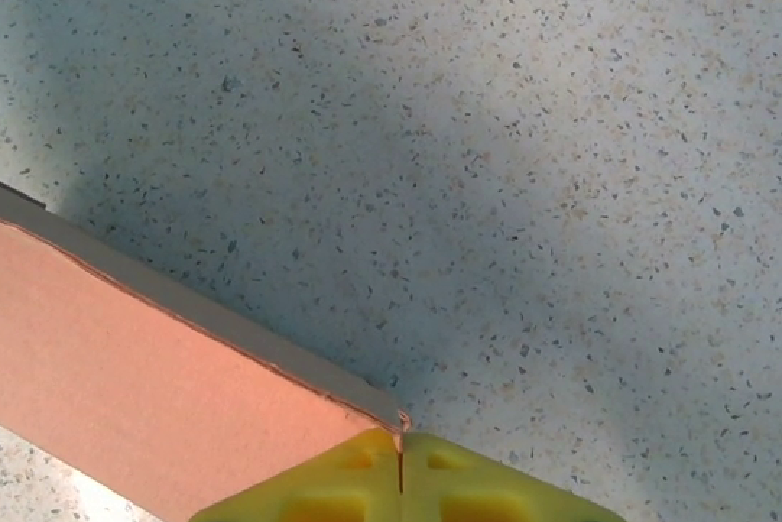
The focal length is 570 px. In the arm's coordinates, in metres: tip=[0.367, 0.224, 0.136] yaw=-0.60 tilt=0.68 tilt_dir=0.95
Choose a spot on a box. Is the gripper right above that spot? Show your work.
Box: pixel (119, 362)
Spot straight below the gripper: (397, 416)
Gap right in the picture ≈ -0.058 m
Gap up in the picture ≈ 0.017 m
Picture right, in the arm's axes = (cos(yaw), sin(yaw)) = (cos(-0.60), sin(-0.60)) = (0.825, -0.565)
Picture up, in the arm's axes = (-sin(yaw), cos(yaw)) = (0.565, 0.825)
Move = gap right × picture right + gap up × picture up = -0.058 × (0.825, -0.565) + 0.017 × (0.565, 0.825) = (-0.038, 0.047) m
Target = tip + move = (0.367, 0.224) + (-0.038, 0.047) = (0.329, 0.271) m
Length of the move = √((-0.038)² + 0.047²) = 0.060 m
Lined up (within 0.02 m)? 0.060 ≥ 0.02, so no
